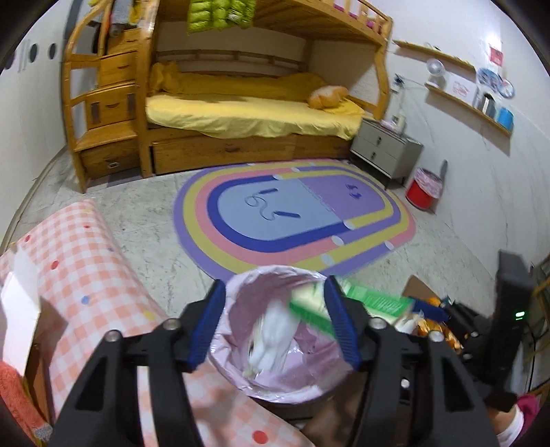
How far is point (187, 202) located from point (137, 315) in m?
0.859

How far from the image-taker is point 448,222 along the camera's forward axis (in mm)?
1330

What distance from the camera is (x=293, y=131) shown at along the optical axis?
128.9cm

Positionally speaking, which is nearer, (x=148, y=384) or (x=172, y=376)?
(x=172, y=376)

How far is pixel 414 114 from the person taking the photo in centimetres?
131.7

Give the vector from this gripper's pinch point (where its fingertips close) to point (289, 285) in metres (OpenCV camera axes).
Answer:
(0.033, 0.079, 0.314)

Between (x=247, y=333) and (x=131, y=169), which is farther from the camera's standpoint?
(x=131, y=169)

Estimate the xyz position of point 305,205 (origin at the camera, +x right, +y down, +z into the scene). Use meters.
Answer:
(0.162, -0.143, 1.093)

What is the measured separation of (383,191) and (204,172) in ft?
4.163

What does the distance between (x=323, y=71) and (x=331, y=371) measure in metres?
2.867

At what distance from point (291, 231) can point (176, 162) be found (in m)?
0.772

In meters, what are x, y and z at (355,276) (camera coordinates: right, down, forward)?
(0.329, 0.179, 0.803)

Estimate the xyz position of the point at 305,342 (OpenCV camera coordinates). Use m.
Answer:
(0.075, 0.262, 0.456)

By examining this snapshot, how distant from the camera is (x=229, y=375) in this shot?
254 mm

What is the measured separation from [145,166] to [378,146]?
5.269ft

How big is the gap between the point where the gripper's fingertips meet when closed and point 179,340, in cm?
7.1

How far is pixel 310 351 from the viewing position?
0.429 metres

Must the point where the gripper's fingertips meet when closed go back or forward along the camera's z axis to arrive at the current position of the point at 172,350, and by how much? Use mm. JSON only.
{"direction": "back", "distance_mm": 66}

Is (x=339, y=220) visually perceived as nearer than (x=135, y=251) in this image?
No

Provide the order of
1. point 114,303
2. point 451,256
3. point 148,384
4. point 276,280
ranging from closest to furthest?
point 148,384 → point 114,303 → point 276,280 → point 451,256

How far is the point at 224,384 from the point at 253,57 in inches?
111.85

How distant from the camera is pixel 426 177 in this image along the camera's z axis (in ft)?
4.106

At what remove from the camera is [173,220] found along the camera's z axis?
0.848 meters

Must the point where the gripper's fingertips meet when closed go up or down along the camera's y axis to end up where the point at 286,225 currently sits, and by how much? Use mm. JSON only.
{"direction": "up", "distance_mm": 66}

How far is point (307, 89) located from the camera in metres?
2.051

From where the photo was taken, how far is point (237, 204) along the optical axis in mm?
1004

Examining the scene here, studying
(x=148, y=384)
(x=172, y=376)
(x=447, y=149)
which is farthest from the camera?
(x=447, y=149)
